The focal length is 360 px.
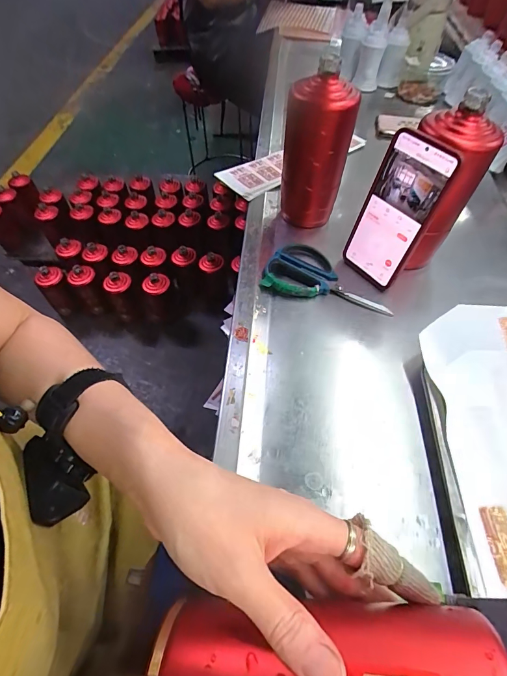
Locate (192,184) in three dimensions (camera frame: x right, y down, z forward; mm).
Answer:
(-218, -552, 1309)

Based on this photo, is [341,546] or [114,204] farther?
[114,204]

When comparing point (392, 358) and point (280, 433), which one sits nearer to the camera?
point (280, 433)

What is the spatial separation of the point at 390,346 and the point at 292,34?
1.15 meters

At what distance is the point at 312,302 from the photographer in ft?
1.51

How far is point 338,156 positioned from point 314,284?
0.16m

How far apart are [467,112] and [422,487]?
37.8 centimetres

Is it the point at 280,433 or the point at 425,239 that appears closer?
the point at 280,433

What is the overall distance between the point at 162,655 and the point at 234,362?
0.815ft

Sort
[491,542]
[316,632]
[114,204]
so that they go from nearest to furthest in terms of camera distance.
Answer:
[316,632] → [491,542] → [114,204]

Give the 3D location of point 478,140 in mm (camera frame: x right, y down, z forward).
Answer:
(231, -204, 375)

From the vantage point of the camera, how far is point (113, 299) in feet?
3.58

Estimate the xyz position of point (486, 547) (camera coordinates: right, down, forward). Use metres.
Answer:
(0.189, 0.170, 0.296)

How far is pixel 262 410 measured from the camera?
0.37 m

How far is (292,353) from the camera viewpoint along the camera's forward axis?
1.341 feet

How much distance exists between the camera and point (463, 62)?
812 mm

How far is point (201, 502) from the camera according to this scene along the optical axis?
0.18m

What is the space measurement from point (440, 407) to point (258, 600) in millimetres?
261

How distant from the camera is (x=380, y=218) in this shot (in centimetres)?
43.6

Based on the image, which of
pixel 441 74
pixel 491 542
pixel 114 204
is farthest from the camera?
pixel 114 204

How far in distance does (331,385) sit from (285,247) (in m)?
0.21

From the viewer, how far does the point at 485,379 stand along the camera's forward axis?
37.9cm

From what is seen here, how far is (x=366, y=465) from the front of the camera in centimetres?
34.0
